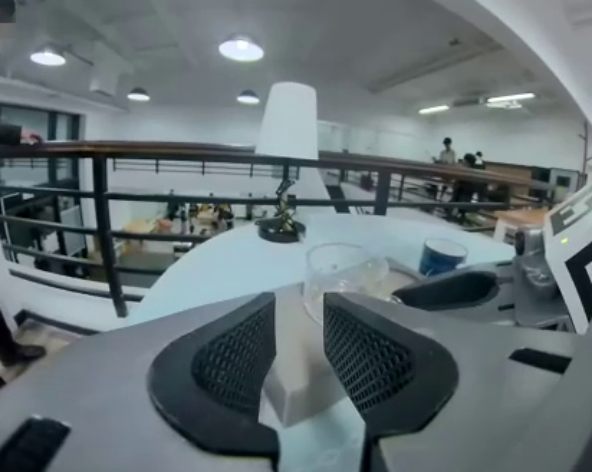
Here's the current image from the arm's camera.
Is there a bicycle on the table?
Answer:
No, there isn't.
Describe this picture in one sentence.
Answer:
A gripper with black textured fingers reaches toward a clear cup on a pale table, with a lamp, a blue cup and a railing beyond it in a large white room.
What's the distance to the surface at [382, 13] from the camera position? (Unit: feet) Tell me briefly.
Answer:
That's 7.1 feet.
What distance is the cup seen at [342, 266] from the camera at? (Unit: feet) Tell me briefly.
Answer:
Its depth is about 0.8 feet.
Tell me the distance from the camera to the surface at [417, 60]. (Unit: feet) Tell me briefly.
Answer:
The surface at [417, 60] sits about 11.1 feet away.
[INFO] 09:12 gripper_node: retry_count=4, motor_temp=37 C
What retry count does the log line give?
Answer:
4
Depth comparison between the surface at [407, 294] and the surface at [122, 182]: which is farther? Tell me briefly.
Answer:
It's the surface at [122, 182].
